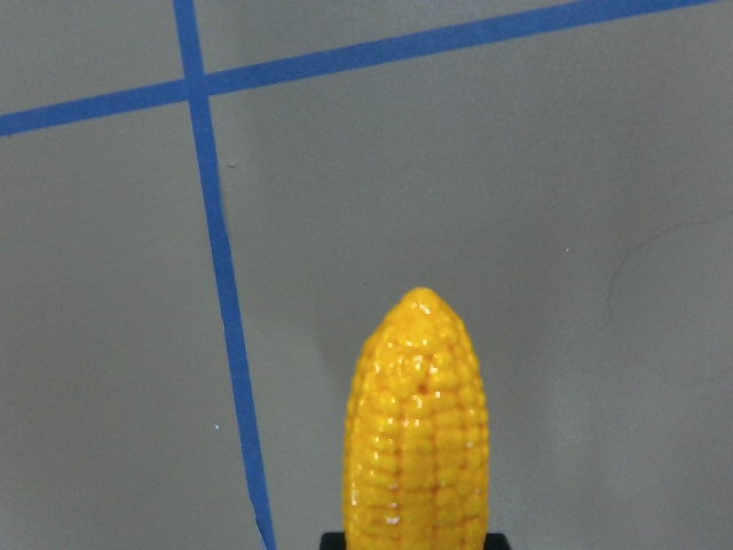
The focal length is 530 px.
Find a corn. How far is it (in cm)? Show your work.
Pixel: (416, 453)
Edges: (347, 418), (487, 418)
Apparent size = 487 − 347 = 140 px
Real size ≈ 3.8 cm
Distance from the camera = focal length × real size / apparent size = 530 × 3.8 / 140 = 14.4 cm
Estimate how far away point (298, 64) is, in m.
0.241
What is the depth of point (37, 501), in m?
0.287
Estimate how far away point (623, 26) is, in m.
0.220
